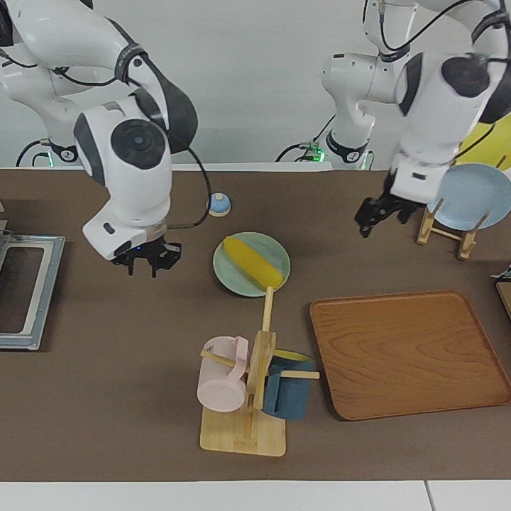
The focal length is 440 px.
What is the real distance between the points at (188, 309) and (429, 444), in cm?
54.3
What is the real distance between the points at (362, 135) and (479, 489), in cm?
89.5
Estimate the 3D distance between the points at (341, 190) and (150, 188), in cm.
78.9
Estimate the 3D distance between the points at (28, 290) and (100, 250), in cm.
45.5
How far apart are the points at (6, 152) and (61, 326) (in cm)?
127.7
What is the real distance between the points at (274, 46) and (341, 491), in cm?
144.8
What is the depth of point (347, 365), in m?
0.906
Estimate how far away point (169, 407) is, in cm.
85.9
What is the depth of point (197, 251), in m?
1.083
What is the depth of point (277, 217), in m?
1.148
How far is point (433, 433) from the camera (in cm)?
83.7
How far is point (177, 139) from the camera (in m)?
0.637
